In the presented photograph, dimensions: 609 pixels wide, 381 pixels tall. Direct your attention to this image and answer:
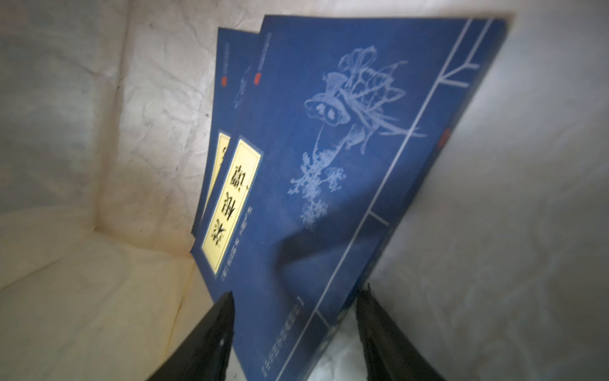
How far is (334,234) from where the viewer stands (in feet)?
0.30

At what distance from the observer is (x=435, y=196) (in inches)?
3.51

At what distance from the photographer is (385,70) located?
8.0cm

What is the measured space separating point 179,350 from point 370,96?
10.3cm

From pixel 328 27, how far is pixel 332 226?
8.5cm

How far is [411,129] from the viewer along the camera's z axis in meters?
0.07

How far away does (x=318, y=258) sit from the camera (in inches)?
3.83

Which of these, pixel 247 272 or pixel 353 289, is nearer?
pixel 353 289

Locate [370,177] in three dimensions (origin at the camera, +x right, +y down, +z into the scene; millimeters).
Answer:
(25, -5, 83)

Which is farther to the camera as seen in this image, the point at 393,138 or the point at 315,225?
the point at 315,225

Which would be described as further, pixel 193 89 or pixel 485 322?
pixel 193 89

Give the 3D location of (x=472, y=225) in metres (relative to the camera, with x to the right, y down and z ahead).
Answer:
(0.061, 0.012, 0.080)

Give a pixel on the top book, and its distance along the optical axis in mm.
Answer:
(329,164), 96 mm

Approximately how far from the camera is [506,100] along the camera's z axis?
73mm

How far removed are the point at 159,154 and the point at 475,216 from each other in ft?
0.71

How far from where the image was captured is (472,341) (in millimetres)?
78

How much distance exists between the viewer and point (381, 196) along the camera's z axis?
81 mm

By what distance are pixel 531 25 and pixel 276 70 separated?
105mm
